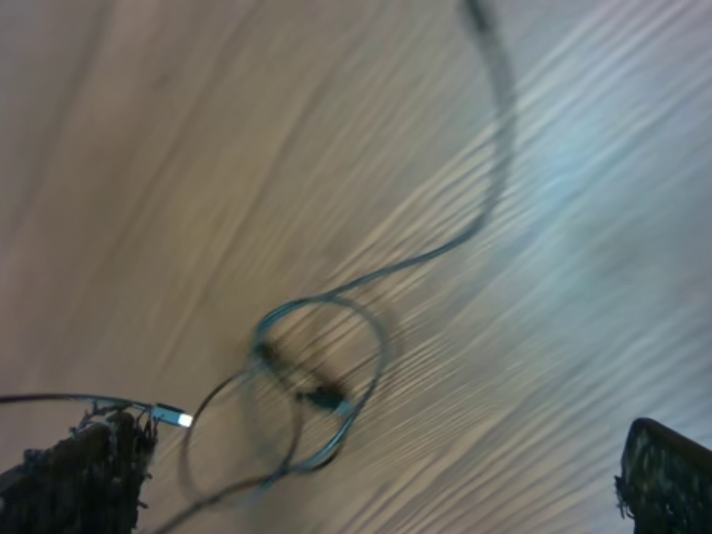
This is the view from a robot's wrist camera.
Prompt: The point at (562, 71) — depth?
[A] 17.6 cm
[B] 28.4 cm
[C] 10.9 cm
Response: B

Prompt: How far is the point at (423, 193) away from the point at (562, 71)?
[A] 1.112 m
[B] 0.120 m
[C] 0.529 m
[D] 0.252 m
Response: B

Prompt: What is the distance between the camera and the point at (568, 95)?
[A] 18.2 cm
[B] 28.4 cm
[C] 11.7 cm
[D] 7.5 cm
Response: B

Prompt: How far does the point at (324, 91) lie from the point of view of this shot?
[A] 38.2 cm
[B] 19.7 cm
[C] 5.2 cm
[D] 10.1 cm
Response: A

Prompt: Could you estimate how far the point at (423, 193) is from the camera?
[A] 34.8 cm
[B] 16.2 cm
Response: A

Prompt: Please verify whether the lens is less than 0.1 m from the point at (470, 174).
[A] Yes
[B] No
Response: B

